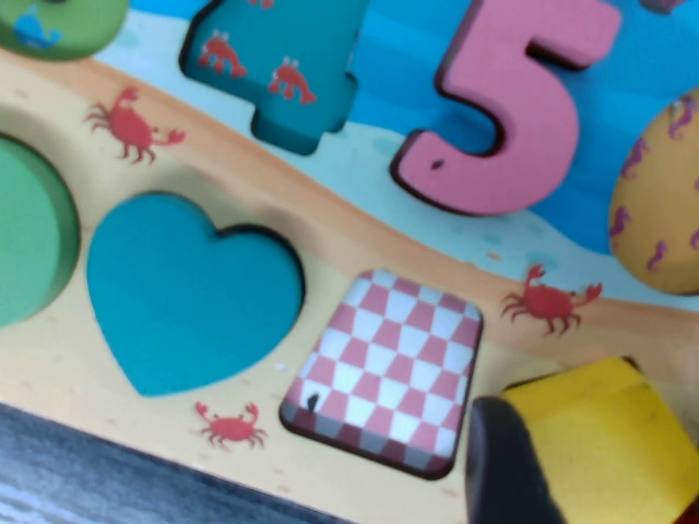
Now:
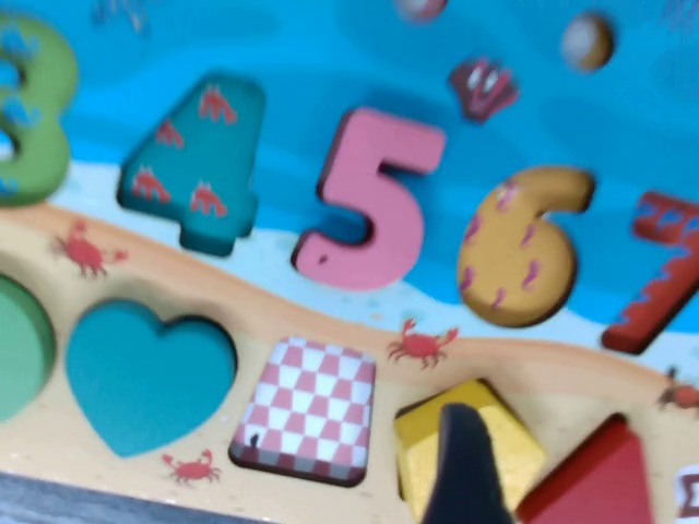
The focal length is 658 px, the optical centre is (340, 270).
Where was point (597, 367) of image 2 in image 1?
out of view
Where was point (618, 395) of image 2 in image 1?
out of view
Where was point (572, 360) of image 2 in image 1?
out of view
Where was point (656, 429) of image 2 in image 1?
out of view
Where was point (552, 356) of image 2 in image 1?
out of view
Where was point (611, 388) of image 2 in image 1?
out of view
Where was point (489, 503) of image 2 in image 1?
on the gripper
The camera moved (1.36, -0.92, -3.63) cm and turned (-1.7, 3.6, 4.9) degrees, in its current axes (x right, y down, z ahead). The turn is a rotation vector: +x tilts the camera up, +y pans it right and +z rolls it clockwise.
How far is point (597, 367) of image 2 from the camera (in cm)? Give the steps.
In image 1: out of view, so can't triangulate
Depth by eye ≈ 19.5 cm
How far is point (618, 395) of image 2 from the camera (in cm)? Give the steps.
In image 1: out of view, so can't triangulate
Depth by eye ≈ 19.9 cm
